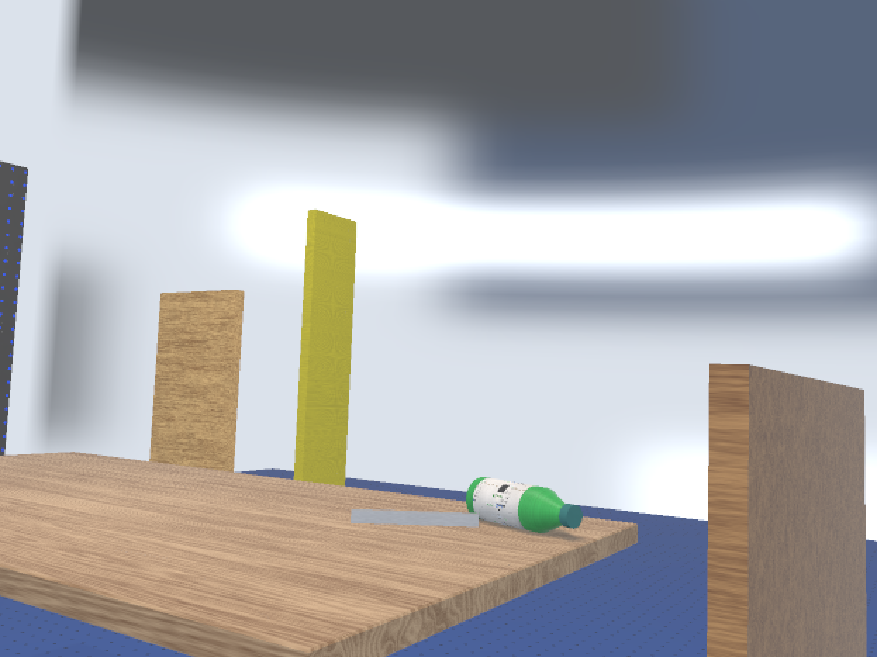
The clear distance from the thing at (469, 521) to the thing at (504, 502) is 1.2 centimeters.
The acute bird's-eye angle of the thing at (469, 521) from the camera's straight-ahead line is 87 deg.
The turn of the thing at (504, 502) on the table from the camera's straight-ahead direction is 37 deg.
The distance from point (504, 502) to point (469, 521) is 5.6 centimeters.
